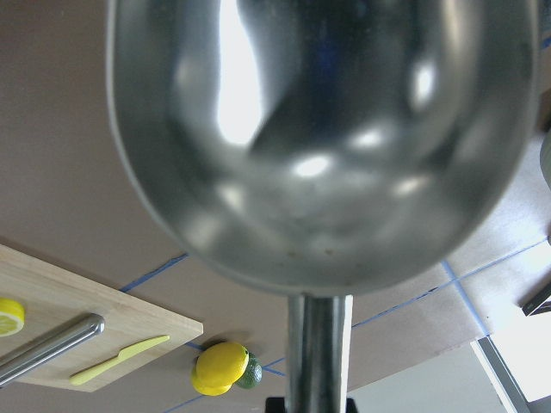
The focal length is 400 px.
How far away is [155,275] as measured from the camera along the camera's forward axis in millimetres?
471

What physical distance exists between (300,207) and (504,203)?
0.503 m

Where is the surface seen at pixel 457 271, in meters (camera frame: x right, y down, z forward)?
(0.296, 0.109, 0.652)

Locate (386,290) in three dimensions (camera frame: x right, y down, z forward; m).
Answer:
(0.177, 0.138, 0.645)

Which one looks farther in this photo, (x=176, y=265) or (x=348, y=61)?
(x=176, y=265)

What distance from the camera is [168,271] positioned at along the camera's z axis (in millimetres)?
471

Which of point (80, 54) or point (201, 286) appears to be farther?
point (201, 286)

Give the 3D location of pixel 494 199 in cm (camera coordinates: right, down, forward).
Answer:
(7.4, -0.2, 13.5)

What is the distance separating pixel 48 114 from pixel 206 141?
22.7cm

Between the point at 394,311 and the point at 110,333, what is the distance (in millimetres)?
476

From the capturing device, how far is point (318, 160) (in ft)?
0.391

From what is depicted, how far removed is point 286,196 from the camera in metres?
0.118

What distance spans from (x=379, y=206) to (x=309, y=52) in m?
0.050

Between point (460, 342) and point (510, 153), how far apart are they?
3.169ft

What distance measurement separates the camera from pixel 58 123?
298 mm

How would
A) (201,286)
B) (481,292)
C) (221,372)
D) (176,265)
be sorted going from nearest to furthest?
(176,265), (201,286), (221,372), (481,292)

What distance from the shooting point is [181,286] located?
49.9 centimetres

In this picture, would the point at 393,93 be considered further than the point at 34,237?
No

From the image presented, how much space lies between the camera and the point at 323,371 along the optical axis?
0.109 metres

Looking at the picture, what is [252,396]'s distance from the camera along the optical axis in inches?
35.73

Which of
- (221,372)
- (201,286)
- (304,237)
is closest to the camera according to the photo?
(304,237)

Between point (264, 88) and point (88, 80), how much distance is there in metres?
0.211

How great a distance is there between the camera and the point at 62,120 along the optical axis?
296 mm
